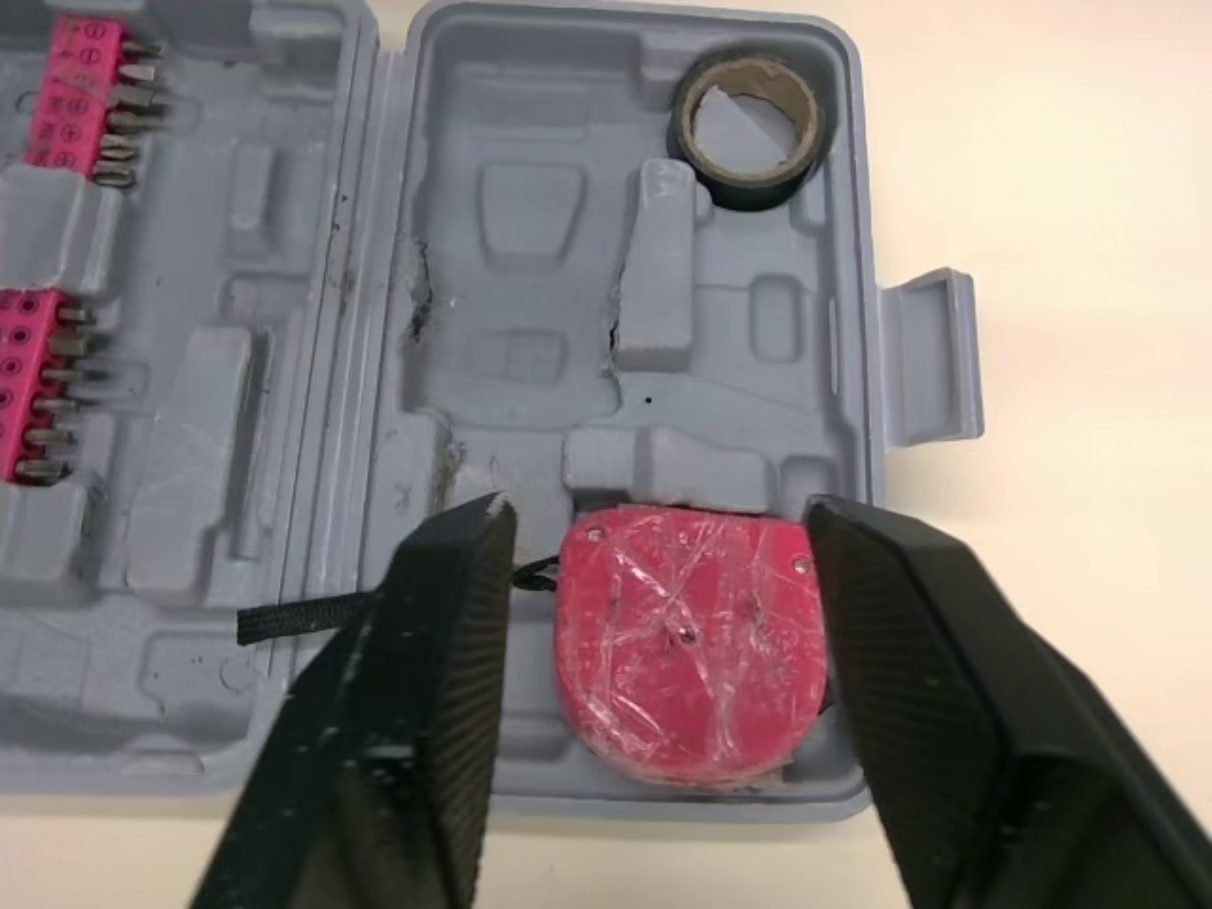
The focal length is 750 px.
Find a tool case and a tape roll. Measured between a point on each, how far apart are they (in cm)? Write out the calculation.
Tool case: pixel (372, 322), depth ≈ 18.0 cm
Tape roll: pixel (743, 74), depth ≈ 19.8 cm
Offset across the image ≈ 11.7 cm
Depth offset = 19.8 − 18.0 = 1.8 cm
Total distance = √(offset across the image² + depth offset²) = √(11.7² + 1.8²) = 11.8 cm
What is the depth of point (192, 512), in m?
0.169
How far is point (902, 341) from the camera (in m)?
0.179
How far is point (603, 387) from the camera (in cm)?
18.6
